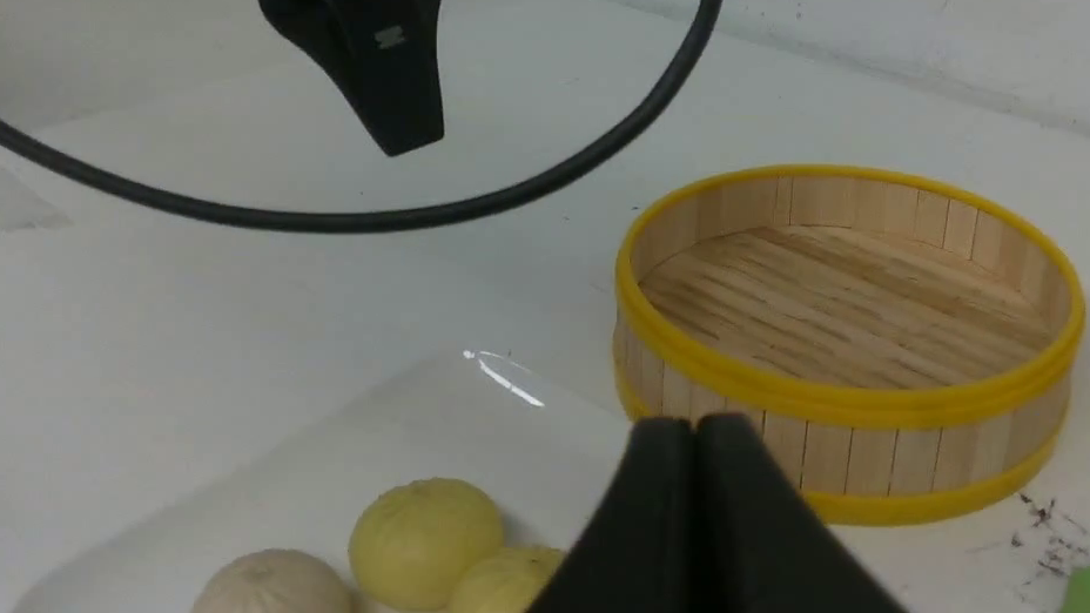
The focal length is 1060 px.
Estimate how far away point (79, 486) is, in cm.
46.2
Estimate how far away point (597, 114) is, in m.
0.864
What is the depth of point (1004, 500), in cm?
46.6
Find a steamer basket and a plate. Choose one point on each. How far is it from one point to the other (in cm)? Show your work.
Steamer basket: at (853, 307), depth ≈ 55.2 cm
Plate: at (471, 420), depth ≈ 49.1 cm
Difference across the image ≈ 19.3 cm
Depth difference = 55.2 - 49.1 = 6.1 cm
Total distance = √(difference across the image² + depth difference²) = √(19.3² + 6.1²) = 20.2 cm
